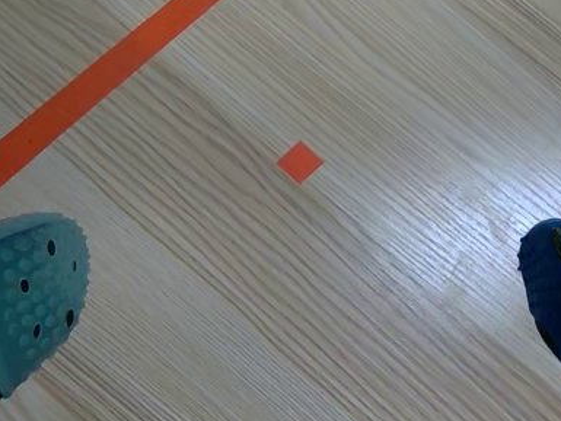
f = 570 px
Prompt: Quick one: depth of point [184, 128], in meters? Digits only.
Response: 0.337

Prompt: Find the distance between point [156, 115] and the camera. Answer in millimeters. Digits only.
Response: 339

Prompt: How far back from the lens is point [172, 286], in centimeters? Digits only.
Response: 31.2

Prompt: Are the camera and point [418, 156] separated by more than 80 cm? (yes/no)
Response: no

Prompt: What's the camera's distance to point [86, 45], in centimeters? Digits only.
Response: 34.9

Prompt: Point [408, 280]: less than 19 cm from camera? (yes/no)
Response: no

